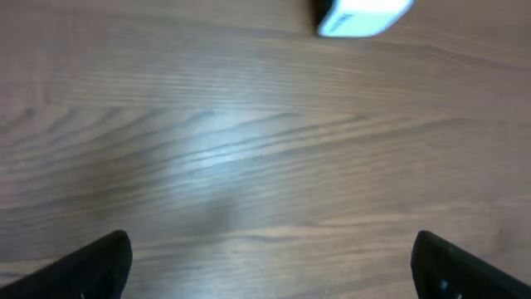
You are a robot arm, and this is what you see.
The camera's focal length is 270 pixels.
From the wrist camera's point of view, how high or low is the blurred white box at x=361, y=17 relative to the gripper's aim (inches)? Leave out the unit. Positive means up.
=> 2.9
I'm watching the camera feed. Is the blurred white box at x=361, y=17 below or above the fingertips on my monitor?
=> above
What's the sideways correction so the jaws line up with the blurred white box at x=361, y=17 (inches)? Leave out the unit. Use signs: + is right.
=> 3.9
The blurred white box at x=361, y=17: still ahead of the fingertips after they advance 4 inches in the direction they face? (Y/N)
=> Y
